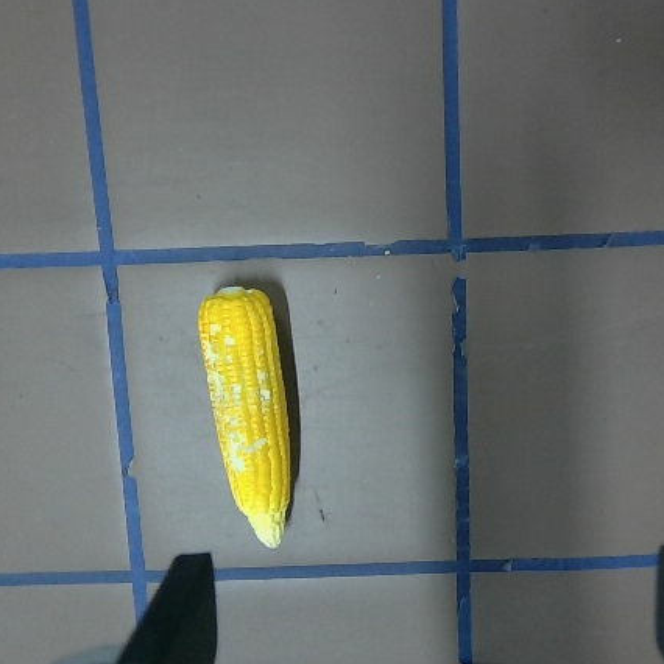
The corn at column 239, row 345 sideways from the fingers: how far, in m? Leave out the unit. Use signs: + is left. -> +0.100
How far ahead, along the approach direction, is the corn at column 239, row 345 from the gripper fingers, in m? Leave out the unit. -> 0.299
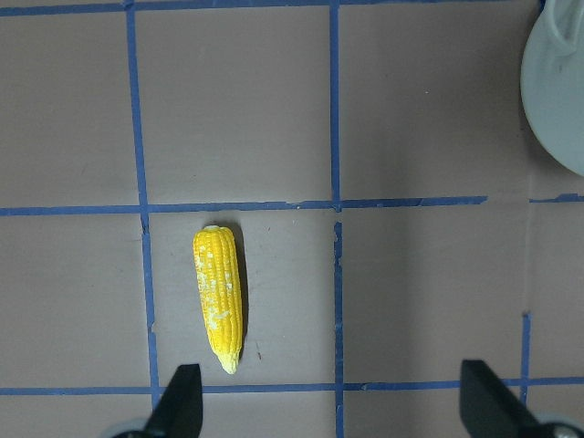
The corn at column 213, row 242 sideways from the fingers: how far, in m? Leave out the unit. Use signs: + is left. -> +0.108
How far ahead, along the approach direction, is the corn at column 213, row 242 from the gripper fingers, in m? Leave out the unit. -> 0.328
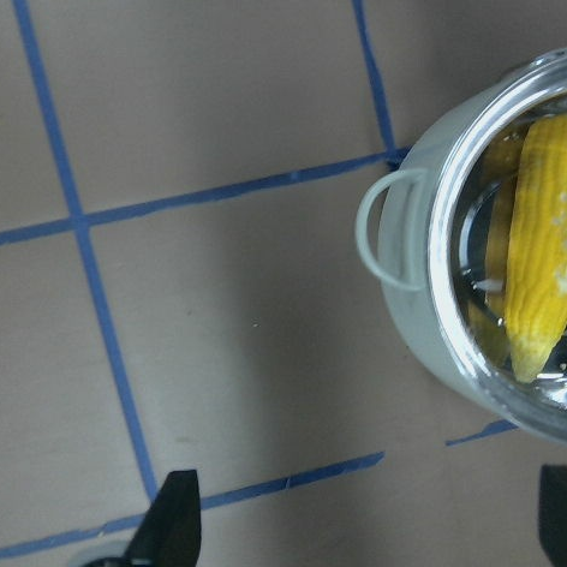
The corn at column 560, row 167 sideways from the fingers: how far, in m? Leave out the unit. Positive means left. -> -0.138
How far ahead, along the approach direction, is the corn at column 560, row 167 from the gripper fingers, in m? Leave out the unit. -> 0.210
